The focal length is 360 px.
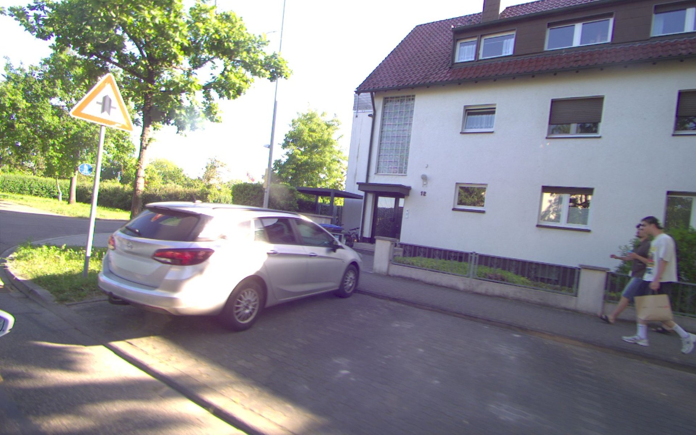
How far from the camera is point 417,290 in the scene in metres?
7.68

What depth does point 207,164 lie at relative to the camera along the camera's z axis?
2644cm

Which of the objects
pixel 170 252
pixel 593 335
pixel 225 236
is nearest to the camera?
pixel 170 252

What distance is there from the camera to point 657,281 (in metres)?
5.11

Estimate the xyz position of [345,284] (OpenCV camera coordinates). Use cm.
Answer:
(-8, 100, 659)

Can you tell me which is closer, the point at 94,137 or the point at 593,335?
the point at 593,335

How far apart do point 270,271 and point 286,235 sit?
0.66 meters

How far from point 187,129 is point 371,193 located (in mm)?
8391

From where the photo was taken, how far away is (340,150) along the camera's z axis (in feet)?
115

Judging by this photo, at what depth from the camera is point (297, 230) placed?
17.7 feet

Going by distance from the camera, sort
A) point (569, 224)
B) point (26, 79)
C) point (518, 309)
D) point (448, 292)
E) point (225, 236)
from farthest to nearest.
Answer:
point (26, 79) → point (569, 224) → point (448, 292) → point (518, 309) → point (225, 236)

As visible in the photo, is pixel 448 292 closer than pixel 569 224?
Yes

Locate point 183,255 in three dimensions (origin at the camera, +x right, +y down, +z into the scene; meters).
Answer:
(-1.75, 0.29, 3.76)

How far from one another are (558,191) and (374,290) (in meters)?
8.13

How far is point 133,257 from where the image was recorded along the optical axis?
3943 millimetres

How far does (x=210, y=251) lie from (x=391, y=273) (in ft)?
19.1

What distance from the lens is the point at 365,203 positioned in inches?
595

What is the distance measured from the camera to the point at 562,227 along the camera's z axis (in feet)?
38.2

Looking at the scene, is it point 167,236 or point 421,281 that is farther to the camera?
point 421,281

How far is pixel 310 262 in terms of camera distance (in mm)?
5461

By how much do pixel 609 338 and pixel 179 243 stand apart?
6.19 m

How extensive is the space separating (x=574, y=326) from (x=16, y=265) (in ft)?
31.1

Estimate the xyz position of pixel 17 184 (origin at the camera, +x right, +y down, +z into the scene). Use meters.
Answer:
(-35.29, -4.38, 38.07)
